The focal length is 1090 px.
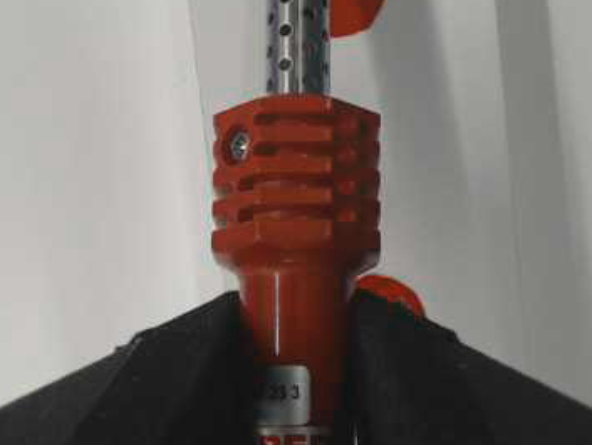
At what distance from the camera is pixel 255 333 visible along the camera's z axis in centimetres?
14.8

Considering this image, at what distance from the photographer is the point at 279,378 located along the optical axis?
5.70 inches

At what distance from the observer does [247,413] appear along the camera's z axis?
0.15 meters

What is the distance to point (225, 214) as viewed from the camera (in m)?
0.15

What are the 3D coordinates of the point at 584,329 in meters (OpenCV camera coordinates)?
(0.059, 0.022, 0.221)

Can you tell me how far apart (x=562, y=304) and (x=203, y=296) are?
0.07 m

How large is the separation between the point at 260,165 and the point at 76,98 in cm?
8.1

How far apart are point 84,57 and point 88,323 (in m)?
0.05

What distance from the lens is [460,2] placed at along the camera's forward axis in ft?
0.66

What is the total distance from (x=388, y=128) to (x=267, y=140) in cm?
5.6

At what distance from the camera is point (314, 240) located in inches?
5.75

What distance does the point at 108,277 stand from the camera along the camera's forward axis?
0.719 feet

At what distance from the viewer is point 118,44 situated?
21.7 centimetres

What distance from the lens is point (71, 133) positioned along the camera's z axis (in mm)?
218

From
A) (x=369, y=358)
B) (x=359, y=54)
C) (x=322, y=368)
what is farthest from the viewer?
(x=359, y=54)

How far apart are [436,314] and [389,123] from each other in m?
0.04

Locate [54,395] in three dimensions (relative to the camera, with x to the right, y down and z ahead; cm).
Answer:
(-2.3, 1.6, 10.2)

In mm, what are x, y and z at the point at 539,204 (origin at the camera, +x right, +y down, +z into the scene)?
(49, -4, 219)

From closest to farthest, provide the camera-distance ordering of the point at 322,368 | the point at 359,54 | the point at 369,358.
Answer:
the point at 369,358, the point at 322,368, the point at 359,54

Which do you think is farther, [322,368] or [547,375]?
[547,375]

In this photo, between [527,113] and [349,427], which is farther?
[527,113]

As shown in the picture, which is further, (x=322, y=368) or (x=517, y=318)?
(x=517, y=318)

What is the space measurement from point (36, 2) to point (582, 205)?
0.379ft
